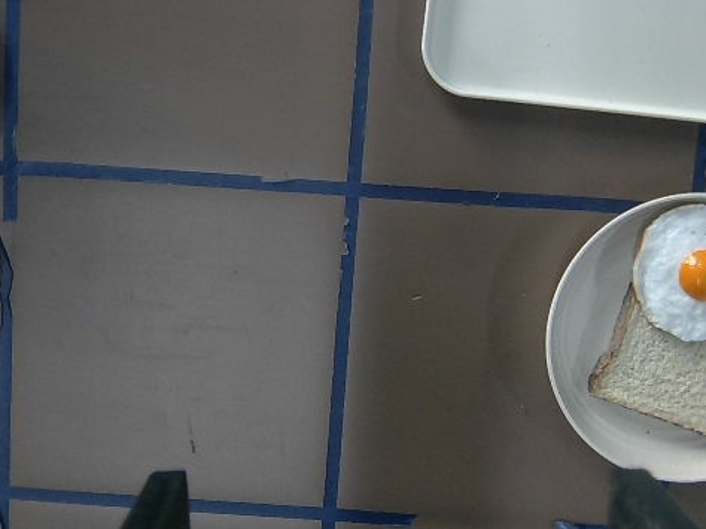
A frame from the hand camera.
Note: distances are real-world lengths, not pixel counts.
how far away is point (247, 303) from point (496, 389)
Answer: About 0.188m
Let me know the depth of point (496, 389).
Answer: About 0.499m
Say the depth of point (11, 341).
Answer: About 0.493m
